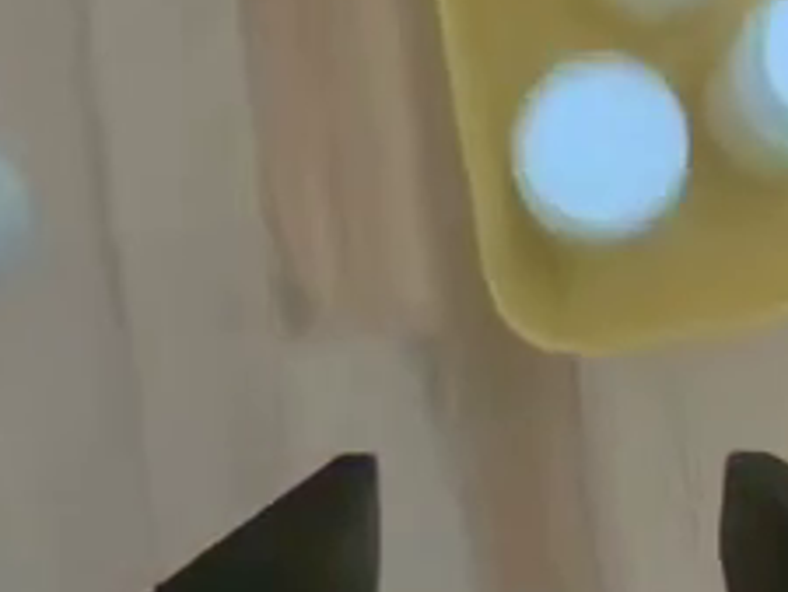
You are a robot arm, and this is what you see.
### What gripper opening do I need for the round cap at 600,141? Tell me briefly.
Approximately 36 mm.

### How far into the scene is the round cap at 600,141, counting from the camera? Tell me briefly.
I'd estimate 242 mm.

